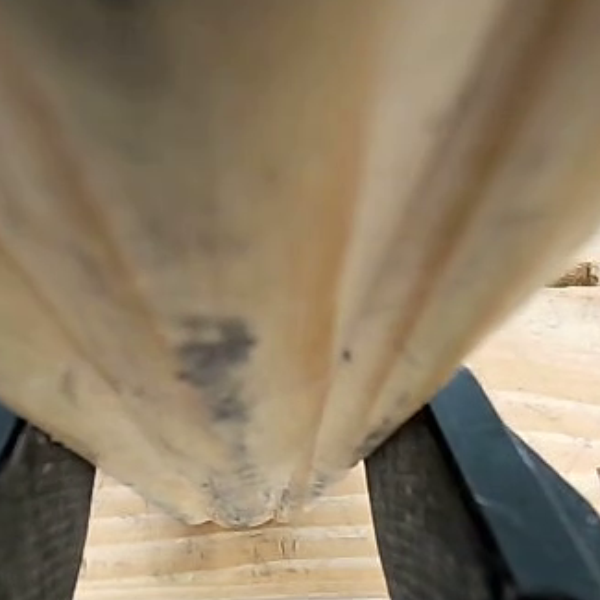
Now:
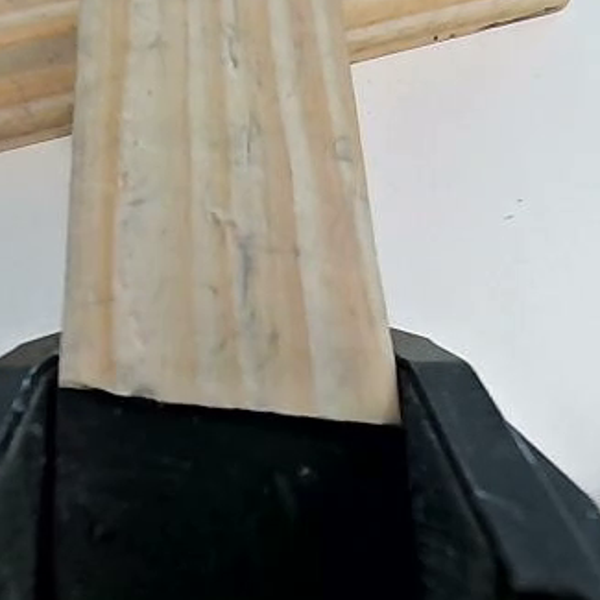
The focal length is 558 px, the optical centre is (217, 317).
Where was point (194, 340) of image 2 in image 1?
out of view
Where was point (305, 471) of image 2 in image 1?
out of view
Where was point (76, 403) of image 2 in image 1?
out of view
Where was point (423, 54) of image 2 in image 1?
out of view
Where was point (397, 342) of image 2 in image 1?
out of view
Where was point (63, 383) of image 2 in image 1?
out of view
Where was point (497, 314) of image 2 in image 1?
out of view
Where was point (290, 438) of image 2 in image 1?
out of view
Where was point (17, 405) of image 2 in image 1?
on the gripper
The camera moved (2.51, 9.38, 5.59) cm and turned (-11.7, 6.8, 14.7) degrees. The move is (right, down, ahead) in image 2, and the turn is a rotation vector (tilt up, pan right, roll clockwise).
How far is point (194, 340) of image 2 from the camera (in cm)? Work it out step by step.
Same point in image 1: out of view, so can't triangulate
Depth: about 7.2 cm
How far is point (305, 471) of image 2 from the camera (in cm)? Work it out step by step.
Same point in image 1: out of view, so can't triangulate
Depth: about 6.9 cm
